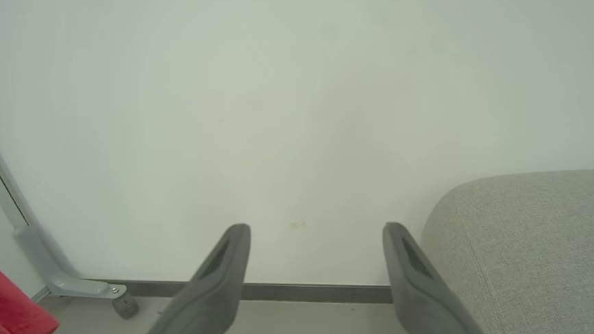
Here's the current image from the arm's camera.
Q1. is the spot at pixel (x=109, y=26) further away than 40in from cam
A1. no

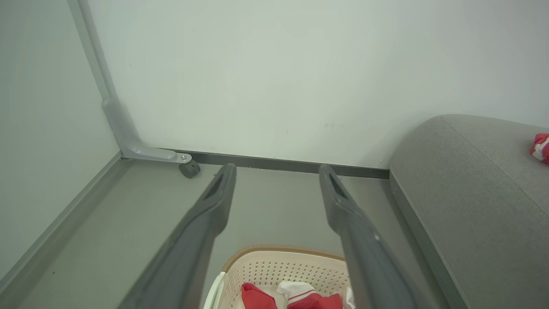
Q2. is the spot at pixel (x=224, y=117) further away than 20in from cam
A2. yes

